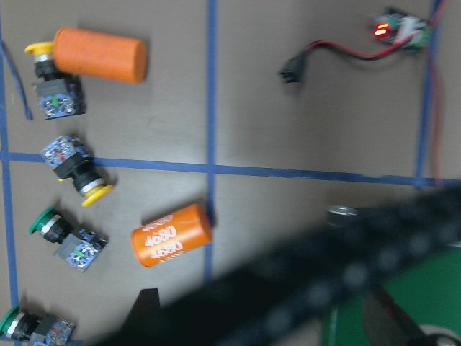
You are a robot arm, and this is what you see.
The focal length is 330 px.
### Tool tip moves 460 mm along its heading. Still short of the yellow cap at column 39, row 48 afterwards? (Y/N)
N

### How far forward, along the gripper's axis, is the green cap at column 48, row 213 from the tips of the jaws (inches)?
About 8.5 in, forward only.

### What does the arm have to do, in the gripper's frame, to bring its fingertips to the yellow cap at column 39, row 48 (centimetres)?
You'd move 20.9 cm left, 16.3 cm up and 19.3 cm forward.

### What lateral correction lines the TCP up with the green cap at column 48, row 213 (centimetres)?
It's 22.2 cm left.

